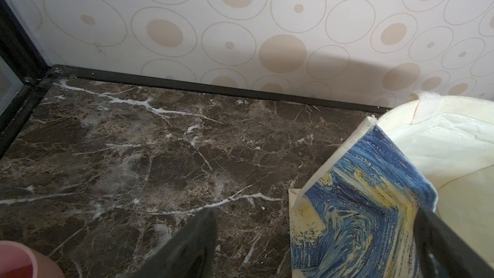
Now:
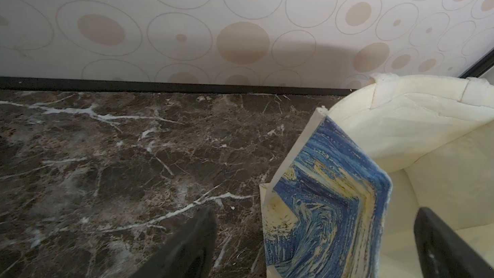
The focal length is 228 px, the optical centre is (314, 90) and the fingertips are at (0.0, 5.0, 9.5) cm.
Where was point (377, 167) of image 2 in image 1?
[423, 177]
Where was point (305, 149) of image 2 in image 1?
[346, 156]
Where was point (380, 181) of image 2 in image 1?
[424, 191]
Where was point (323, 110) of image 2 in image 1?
[372, 119]
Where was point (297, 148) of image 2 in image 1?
[338, 154]
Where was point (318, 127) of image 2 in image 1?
[365, 135]
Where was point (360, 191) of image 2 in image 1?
[401, 201]
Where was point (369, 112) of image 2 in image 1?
[408, 128]
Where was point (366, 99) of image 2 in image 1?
[408, 114]
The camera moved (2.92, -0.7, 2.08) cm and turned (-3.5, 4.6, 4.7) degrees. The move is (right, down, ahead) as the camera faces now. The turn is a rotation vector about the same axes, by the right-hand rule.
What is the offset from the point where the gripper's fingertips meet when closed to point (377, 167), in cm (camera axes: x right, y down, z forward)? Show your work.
Same point in image 1: (423, 177)
Lens distortion: small
Without the rotation = (423, 177) rotated by (3.5, -4.6, -4.7) degrees = (405, 151)
Parallax in x = 405 − 377 = 28 px
Pixels from centre = 405 − 314 = 91 px
Depth = (focal length × move right − pixels from centre × move ahead) ÷ parallax = (228 × 2.92 − 91 × 2.08) ÷ 28 = (665.76 − 189.28) ÷ 28 = 476.48 ÷ 28 = 17.0 cm
Right of the camera ≈ 4.7 cm
Down from the camera ≈ 5.4 cm
Offset = (right, down, depth) − fingertips = (4.7, 5.4, 17.0) − (0.0, 5.0, 9.5) = (4.7, 0.4, 7.5) cm
Would the fingertips close on that exact spot? no
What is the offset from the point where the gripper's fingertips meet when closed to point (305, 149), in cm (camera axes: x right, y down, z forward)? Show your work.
Same point in image 1: (346, 156)
Lens distortion: small
Without the rotation = (346, 156) rotated by (3.5, -4.6, -4.7) degrees = (332, 139)
Parallax in x = 332 − 305 = 27 px
Pixels from centre = 332 − 314 = 18 px
Depth = (focal length × move right − pixels from centre × move ahead) ÷ parallax = (228 × 2.92 − 18 × 2.08) ÷ 27 = (665.76 − 37.44) ÷ 27 = 628.32 ÷ 27 = 23.3 cm
Right of the camera ≈ -1.0 cm
Down from the camera ≈ 5.7 cm
Offset = (right, down, depth) − fingertips = (-1.0, 5.7, 23.3) − (0.0, 5.0, 9.5) = (-1.0, 0.7, 13.8) cm
Would the fingertips close on that exact spot? no
